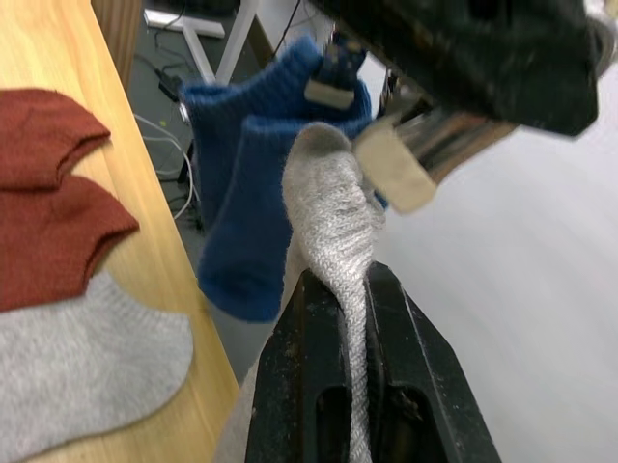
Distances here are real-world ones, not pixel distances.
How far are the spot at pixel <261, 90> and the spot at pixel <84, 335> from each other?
Roughly 18.5 centimeters in a straight line.
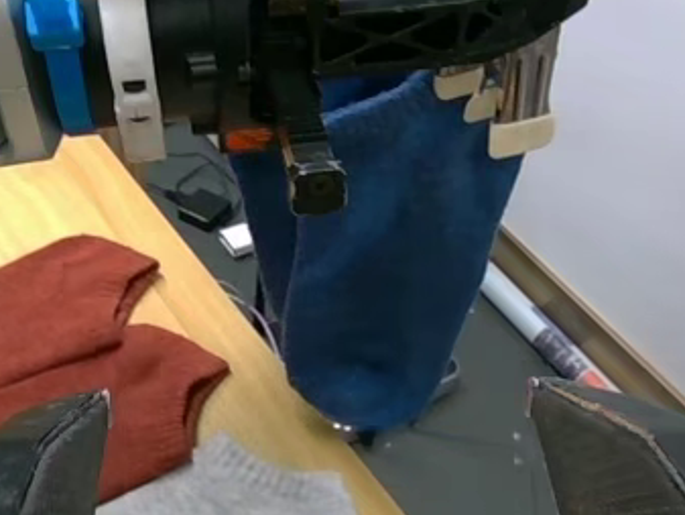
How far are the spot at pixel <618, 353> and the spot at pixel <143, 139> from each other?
Roughly 113.8 centimeters in a straight line.
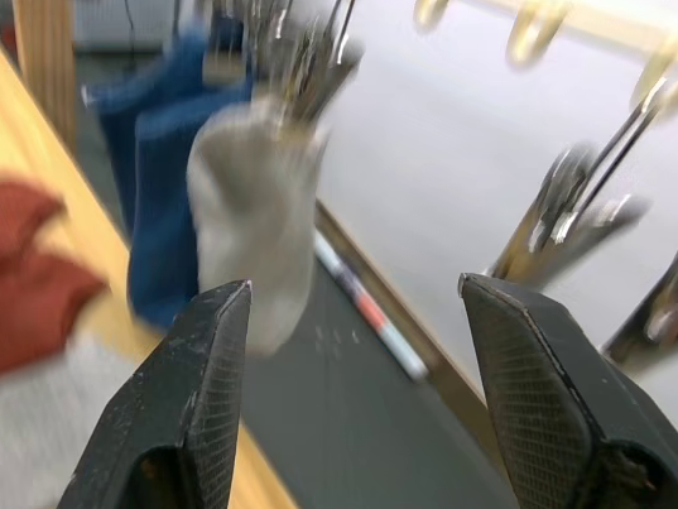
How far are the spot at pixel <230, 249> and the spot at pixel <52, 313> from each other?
Roughly 13.7 centimeters in a straight line.
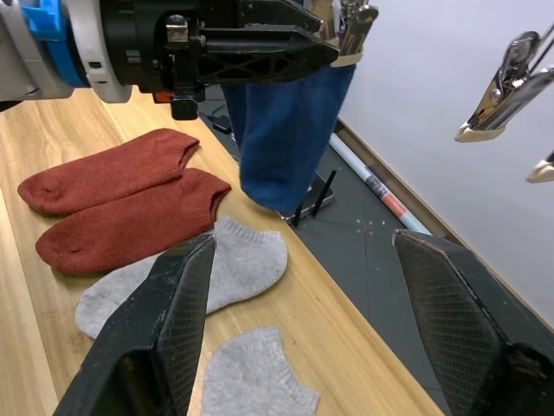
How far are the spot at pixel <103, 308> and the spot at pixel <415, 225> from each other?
Roughly 106.7 centimeters in a straight line.
